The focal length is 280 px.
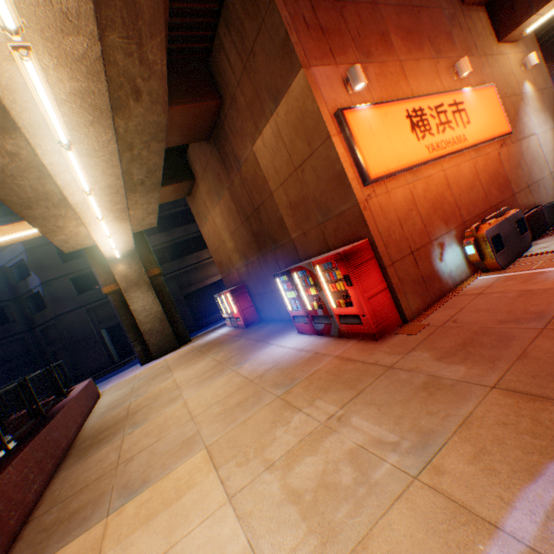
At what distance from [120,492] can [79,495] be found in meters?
1.17

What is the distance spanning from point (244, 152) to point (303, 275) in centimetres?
456

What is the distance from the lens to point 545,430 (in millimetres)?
2490

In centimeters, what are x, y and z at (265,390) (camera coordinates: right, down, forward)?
(-24, 237, 576)

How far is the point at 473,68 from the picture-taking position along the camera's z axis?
28.4ft

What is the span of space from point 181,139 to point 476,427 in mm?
10887

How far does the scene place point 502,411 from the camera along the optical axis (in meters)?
2.87

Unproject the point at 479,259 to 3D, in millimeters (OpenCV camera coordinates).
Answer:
(4918, -430, 6711)

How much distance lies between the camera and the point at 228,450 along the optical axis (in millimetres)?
4266

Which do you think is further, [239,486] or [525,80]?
[525,80]

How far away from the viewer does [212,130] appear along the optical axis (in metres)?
10.0

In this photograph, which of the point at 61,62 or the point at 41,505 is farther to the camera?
the point at 41,505

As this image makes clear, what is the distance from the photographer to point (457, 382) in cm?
358

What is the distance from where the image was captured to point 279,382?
5887mm

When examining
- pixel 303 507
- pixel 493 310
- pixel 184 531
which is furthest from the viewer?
pixel 493 310

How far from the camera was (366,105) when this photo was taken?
611 centimetres

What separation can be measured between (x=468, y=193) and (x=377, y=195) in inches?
135

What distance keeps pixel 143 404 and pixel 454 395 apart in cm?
843

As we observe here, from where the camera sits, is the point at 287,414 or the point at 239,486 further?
the point at 287,414

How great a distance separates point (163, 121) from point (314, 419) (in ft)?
25.0

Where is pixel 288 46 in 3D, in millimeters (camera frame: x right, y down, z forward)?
(244, -4821, 5789)

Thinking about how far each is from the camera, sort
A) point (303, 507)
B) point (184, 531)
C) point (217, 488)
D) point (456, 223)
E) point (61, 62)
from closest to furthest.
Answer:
point (303, 507), point (184, 531), point (217, 488), point (61, 62), point (456, 223)

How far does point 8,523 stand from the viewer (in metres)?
4.36
